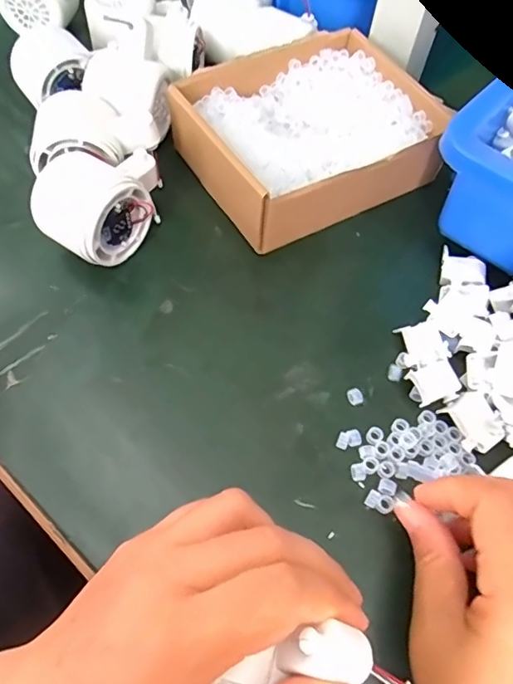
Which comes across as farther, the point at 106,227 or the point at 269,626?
the point at 106,227

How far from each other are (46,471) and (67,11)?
1.333ft

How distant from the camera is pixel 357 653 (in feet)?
0.586

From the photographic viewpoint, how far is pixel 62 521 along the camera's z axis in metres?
0.260

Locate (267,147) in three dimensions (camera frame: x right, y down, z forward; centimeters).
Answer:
(0.8, -14.1, 37.7)

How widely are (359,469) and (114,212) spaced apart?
0.679 ft

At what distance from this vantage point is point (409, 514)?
247 mm

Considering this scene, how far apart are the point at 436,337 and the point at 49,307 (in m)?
0.240

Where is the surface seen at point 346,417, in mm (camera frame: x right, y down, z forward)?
(51, 43, 296)

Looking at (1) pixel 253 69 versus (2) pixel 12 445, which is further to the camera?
(1) pixel 253 69

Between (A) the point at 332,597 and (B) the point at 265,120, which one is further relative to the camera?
(B) the point at 265,120

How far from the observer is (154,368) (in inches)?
12.03

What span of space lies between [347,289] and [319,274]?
0.022 metres

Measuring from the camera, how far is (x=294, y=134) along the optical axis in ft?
1.305

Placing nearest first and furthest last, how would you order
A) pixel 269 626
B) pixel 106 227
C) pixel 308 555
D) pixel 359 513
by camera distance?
pixel 269 626 < pixel 308 555 < pixel 359 513 < pixel 106 227

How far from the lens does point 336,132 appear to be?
1.332 feet

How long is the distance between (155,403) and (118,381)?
0.084ft

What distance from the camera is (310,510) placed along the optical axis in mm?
270

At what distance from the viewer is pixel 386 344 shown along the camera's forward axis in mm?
326

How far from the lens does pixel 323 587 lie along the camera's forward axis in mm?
182

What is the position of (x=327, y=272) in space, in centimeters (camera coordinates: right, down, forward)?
(4.9, -4.8, 35.7)

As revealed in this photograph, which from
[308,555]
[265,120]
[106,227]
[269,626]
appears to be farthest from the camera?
[265,120]

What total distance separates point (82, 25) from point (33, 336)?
12.70 inches
